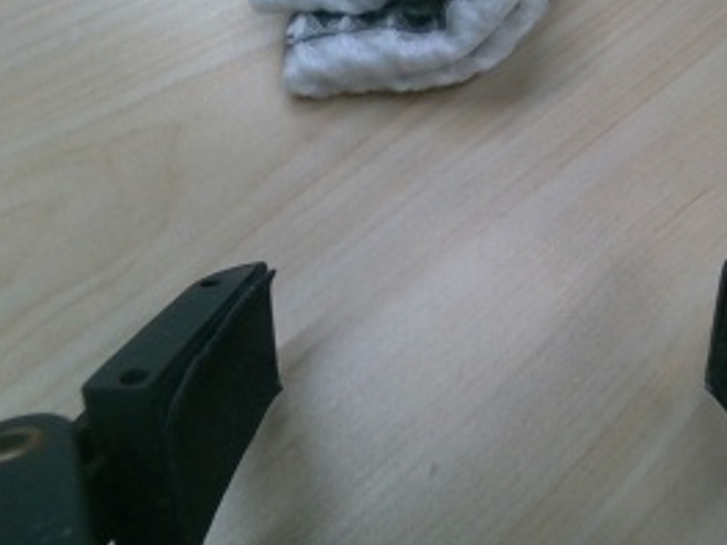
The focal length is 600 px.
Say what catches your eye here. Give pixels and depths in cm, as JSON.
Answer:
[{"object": "cloth", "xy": [403, 4], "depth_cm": 13.0}]

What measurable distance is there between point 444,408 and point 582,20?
0.360ft

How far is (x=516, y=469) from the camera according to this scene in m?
0.11

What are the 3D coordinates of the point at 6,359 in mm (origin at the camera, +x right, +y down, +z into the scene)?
(-67, 16, 121)

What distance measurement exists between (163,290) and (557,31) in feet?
0.38

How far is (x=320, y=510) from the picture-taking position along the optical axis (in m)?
0.11

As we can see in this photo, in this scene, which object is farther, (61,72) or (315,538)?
(61,72)

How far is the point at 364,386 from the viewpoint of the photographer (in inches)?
4.53

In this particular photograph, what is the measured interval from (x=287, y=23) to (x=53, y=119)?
58mm

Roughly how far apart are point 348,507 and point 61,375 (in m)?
0.06

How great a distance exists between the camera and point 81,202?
0.444 feet

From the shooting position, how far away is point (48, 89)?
5.85 inches

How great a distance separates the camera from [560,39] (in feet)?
0.49

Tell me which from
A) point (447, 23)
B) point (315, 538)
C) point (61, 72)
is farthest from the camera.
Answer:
point (61, 72)

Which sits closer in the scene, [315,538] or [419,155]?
[315,538]

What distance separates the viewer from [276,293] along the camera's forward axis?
0.12 m

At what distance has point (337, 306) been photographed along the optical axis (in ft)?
0.40

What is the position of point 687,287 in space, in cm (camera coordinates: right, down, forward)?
(6.8, 0.3, 11.9)
